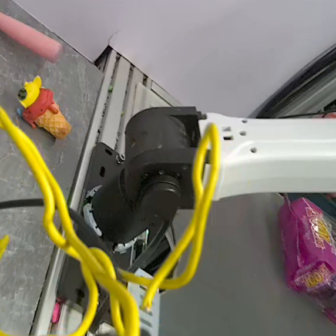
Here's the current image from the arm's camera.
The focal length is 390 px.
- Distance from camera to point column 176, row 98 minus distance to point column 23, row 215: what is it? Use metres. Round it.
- Depth difference is 0.35 meters.
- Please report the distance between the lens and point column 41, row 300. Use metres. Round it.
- 0.34 meters or so.
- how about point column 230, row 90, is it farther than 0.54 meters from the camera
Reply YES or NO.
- YES
